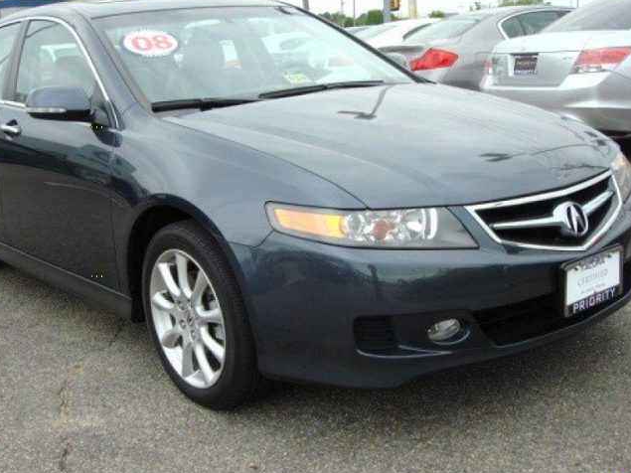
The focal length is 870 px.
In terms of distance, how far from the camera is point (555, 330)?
9.54ft

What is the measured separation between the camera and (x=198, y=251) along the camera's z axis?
3.00 meters

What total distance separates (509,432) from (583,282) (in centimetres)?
55

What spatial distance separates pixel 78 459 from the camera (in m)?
2.89

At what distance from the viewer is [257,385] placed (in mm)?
3043

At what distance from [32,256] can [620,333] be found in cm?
270

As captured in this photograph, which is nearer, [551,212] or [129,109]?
[551,212]

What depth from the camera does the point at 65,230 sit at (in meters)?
3.80

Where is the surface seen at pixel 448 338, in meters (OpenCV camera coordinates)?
(0.42, 0.32, 2.75)

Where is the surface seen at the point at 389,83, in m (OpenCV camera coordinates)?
(0.35, -0.73, 4.13)

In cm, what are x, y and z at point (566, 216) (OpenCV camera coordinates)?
(82, -7, 287)

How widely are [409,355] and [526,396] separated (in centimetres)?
64

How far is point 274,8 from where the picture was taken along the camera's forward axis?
14.7 feet

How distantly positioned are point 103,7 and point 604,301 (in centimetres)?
261

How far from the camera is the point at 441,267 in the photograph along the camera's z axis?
2648mm

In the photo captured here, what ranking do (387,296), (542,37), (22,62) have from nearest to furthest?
(387,296) < (22,62) < (542,37)

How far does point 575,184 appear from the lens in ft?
9.81

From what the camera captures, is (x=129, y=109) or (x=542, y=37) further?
(x=542, y=37)

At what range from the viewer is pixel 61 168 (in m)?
3.70

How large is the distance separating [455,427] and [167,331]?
1.15 meters

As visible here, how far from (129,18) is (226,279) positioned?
5.33ft

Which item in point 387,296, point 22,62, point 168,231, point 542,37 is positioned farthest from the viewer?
point 542,37

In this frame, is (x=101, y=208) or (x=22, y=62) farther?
(x=22, y=62)
